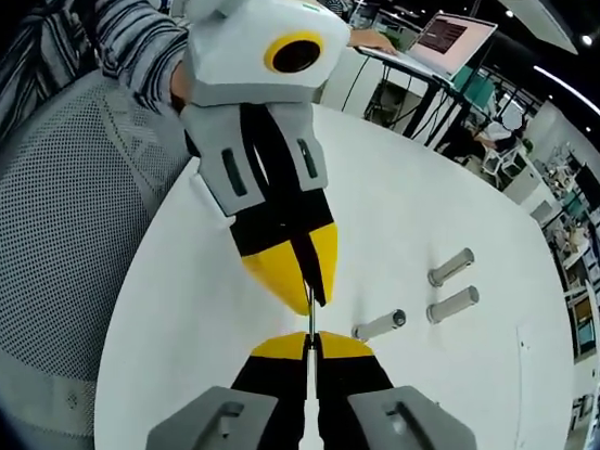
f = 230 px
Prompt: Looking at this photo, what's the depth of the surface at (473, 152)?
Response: About 66.4 in

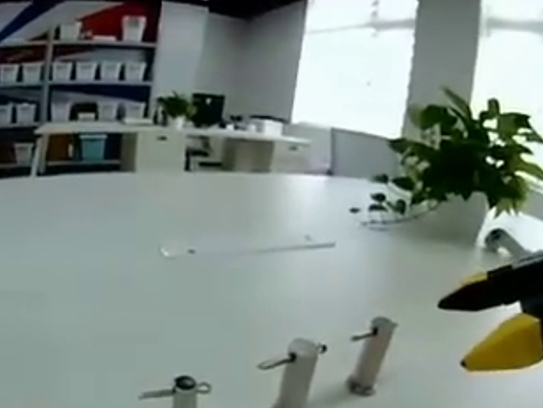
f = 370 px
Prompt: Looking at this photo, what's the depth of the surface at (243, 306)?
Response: About 15.1 in

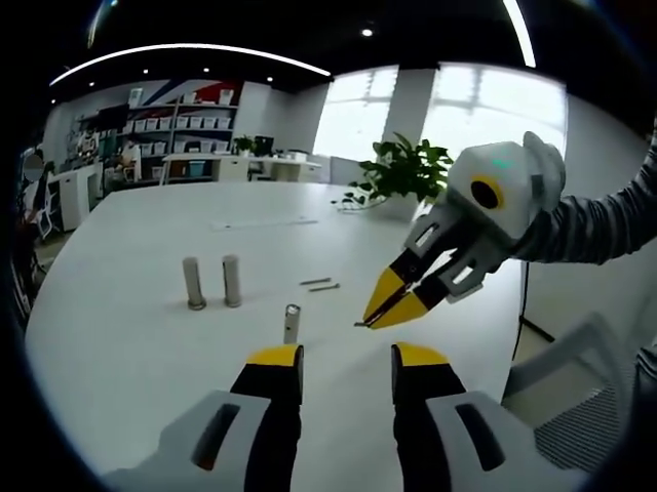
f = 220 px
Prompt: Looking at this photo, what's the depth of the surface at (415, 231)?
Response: About 6.9 in

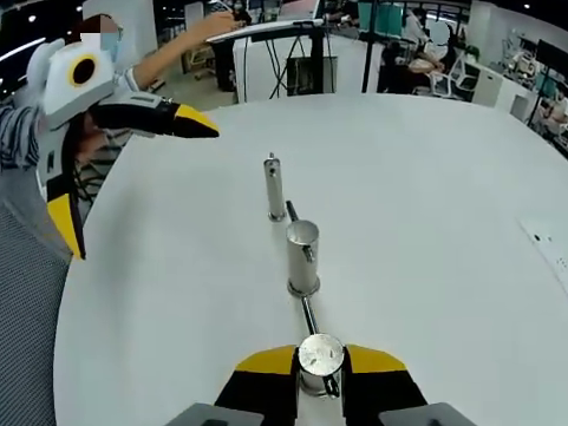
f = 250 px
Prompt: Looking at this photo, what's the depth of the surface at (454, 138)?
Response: About 14.7 in

